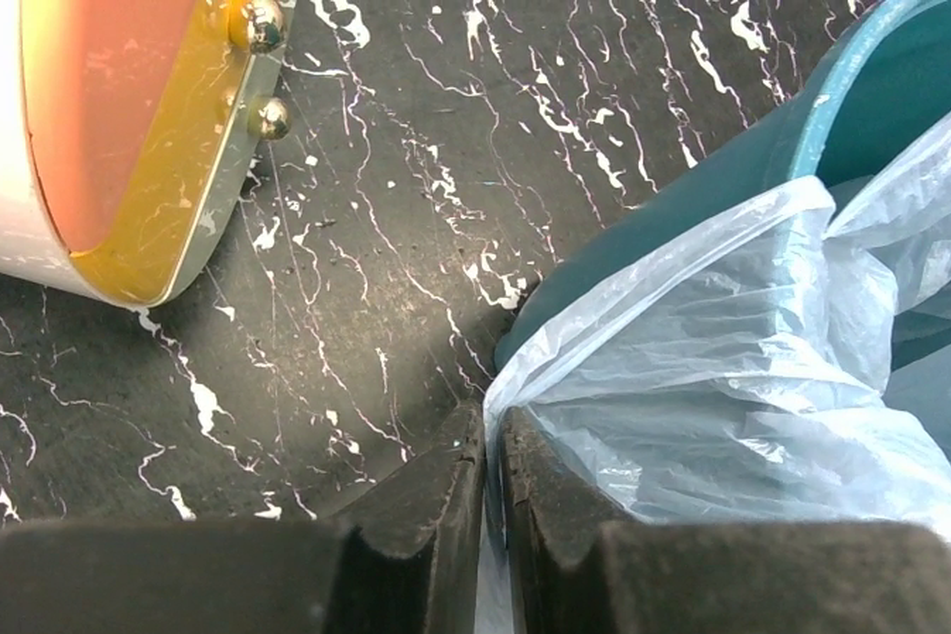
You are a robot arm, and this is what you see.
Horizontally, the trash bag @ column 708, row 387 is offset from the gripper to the right.
